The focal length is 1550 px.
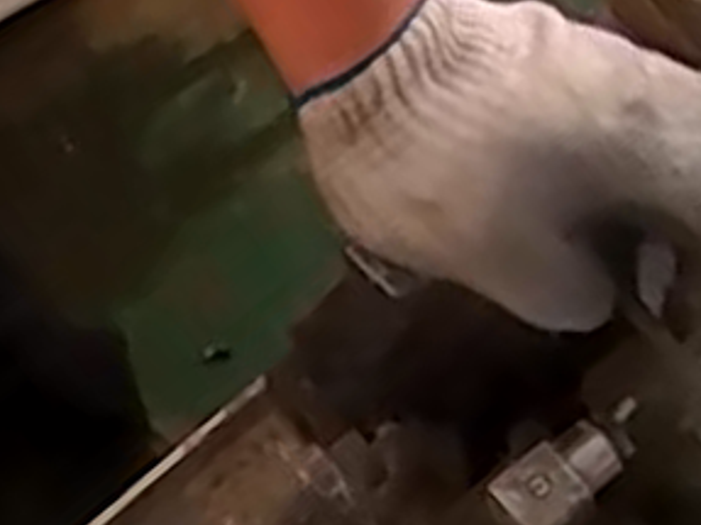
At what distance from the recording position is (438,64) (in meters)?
0.466

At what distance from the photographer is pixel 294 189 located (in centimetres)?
115.7

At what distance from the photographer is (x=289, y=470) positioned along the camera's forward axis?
77.3 centimetres

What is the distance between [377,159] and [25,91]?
860 millimetres

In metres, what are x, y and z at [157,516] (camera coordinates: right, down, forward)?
(-0.096, 0.127, 0.785)

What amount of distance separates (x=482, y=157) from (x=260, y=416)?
34.6cm

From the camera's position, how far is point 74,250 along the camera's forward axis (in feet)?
4.097

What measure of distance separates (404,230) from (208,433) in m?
0.357

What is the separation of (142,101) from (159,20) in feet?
0.218

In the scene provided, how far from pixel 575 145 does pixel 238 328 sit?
72.0 centimetres

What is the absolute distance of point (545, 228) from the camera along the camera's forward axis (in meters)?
0.458

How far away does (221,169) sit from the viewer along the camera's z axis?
1.200 metres

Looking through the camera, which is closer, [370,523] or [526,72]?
[526,72]

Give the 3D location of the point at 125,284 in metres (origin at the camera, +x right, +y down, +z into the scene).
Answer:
(-0.174, 0.017, 1.229)

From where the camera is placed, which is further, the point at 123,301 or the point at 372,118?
the point at 123,301

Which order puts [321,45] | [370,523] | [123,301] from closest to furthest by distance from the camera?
[321,45]
[370,523]
[123,301]

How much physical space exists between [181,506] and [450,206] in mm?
375

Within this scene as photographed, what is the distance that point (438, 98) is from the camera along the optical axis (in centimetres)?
46.4

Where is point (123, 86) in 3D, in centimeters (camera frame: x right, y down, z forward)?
(-17.9, -13.9, 125.1)

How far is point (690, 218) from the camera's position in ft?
1.554

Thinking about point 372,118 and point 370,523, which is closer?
point 372,118

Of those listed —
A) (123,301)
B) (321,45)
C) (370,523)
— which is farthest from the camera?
(123,301)

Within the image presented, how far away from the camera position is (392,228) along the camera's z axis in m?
0.467
